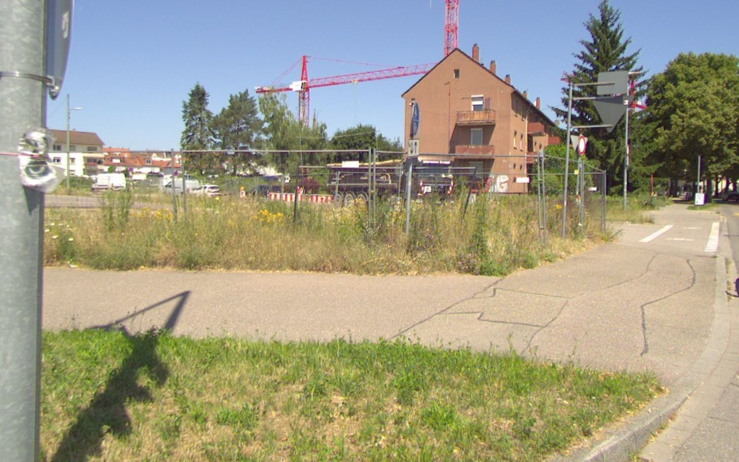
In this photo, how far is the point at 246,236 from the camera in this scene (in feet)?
31.6

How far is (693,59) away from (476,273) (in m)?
76.5

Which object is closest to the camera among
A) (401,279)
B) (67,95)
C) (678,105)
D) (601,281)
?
(401,279)

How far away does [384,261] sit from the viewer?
9.33 meters

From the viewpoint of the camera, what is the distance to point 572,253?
39.3ft

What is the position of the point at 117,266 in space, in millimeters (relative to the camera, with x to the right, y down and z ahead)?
(-4047, 554, 8935)

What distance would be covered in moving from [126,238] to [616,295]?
763 cm

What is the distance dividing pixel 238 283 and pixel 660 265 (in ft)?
25.3

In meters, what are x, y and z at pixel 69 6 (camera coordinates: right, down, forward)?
(-1.05, -0.76, 1.89)

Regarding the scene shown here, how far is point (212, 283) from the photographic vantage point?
26.5ft

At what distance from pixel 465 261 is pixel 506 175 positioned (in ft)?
133

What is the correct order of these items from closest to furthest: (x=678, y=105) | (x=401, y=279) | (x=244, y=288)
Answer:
1. (x=244, y=288)
2. (x=401, y=279)
3. (x=678, y=105)

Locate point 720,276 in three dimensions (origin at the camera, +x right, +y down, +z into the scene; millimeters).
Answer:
(5706, 704, 9884)

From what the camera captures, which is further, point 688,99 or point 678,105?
point 678,105

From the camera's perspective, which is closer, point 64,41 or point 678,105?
point 64,41

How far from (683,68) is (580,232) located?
2727 inches

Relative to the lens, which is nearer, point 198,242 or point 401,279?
point 401,279

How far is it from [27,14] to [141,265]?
760 cm

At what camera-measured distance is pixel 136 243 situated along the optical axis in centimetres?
914

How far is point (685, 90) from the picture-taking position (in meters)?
68.6

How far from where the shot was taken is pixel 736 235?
805 inches

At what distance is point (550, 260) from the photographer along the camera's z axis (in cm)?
1091

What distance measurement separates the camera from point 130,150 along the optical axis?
1015 cm
